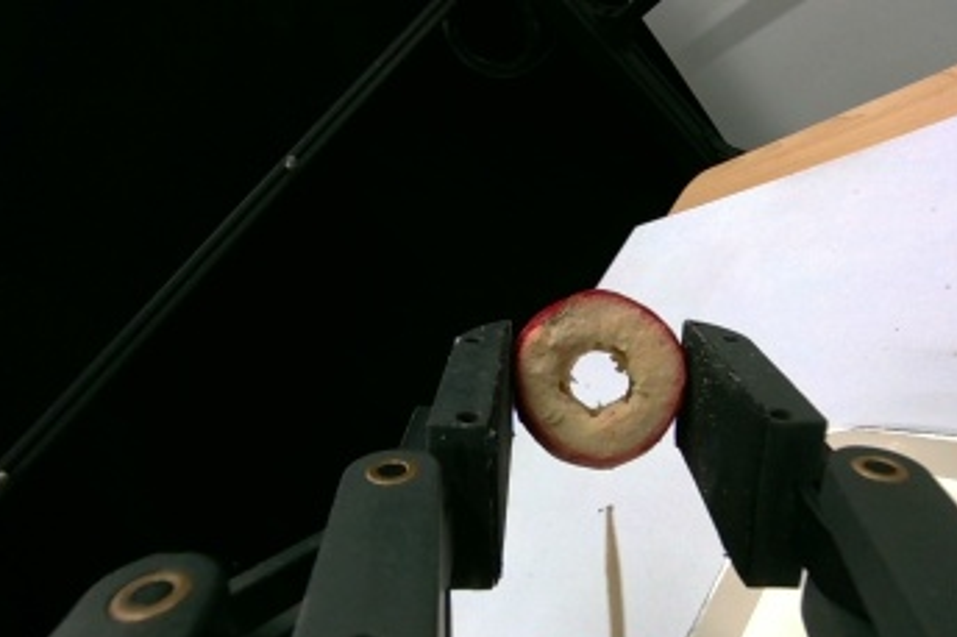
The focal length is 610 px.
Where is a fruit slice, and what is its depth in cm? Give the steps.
Pixel: (596, 438)
Opposite edges: (600, 290), (600, 468)
Span in pixels = 468 − 290 = 178 px
Physical span ≈ 2.4 cm
Depth = focal length × physical span ÷ span in pixels = 610 × 2.4 ÷ 178 = 8.2 cm
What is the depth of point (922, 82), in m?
0.429
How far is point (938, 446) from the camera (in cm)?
20.9
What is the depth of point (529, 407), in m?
0.083
